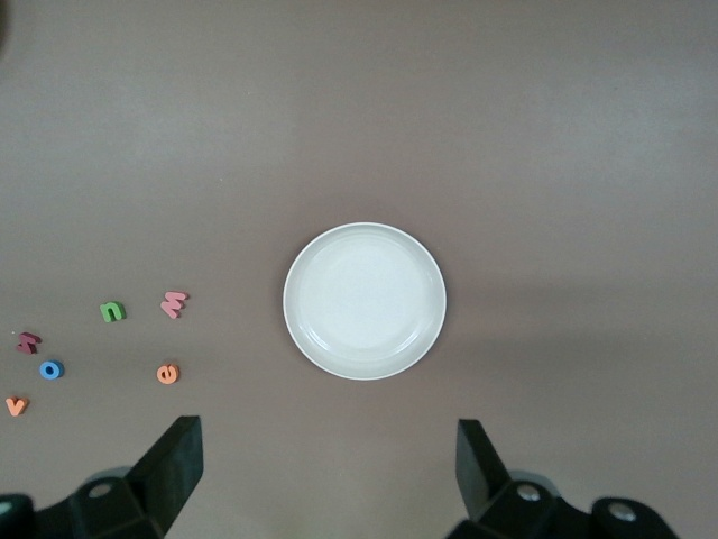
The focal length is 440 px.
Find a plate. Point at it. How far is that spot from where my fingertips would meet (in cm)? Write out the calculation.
Where the fingertips would meet: at (333, 429), depth ≈ 16.4 cm
Plate: at (365, 291), depth ≈ 54.8 cm
Forward = object depth - fingertip depth = 54.8 - 16.4 = 38.4 cm
Right of the fingertips ≈ 1.5 cm
Down from the fingertips ≈ -3.4 cm
Total distance = sqrt(forward^2 + right^2 + down^2) = sqrt(38.4^2 + 1.5^2 + (-3.4)^2) = 38.6 cm
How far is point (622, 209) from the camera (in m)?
0.534
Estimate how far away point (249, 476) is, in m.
0.601
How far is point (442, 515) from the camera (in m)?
0.611
